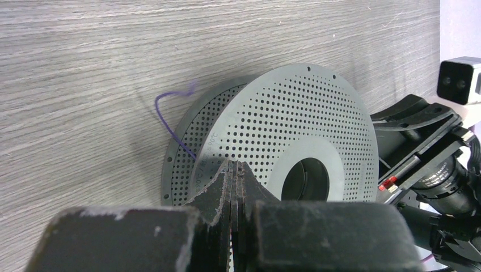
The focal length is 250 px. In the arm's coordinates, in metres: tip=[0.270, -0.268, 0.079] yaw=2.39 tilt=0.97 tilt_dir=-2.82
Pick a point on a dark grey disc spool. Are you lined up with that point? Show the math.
Dark grey disc spool: at (195, 123)
Going straight down, the gripper lands at: (190, 154)
Error right in the image ≈ 0.006 m
Error up in the image ≈ 0.026 m
Image right, in the arm's axes = (cos(yaw), sin(yaw)) = (cos(2.39), sin(2.39)) = (-0.731, 0.683)
Image up, in the arm's axes = (-sin(yaw), cos(yaw)) = (-0.683, -0.731)
Move = error right × image right + error up × image up = 0.006 × (-0.731, 0.683) + 0.026 × (-0.683, -0.731) = (-0.022, -0.015) m
Target = tip + move = (0.270, -0.268) + (-0.022, -0.015) = (0.248, -0.283) m
Distance to move = √((-0.022)² + (-0.015)²) = 0.027 m
Lined up (within 0.02 m)? 0.027 ≥ 0.02, so no
